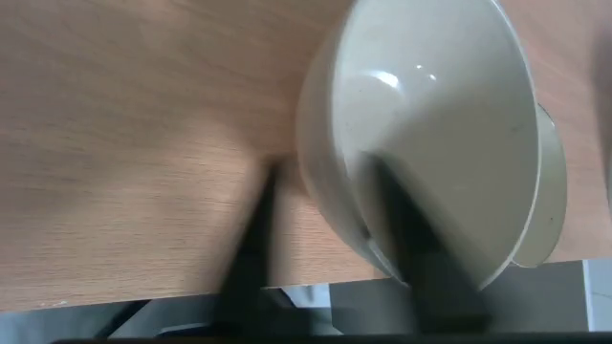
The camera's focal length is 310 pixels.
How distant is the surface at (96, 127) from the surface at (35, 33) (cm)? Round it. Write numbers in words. Four centimetres.
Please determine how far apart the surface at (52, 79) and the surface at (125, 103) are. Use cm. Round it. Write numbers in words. Three centimetres.
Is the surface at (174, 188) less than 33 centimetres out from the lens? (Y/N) Y.
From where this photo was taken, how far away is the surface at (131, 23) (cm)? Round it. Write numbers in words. Fifteen centimetres.
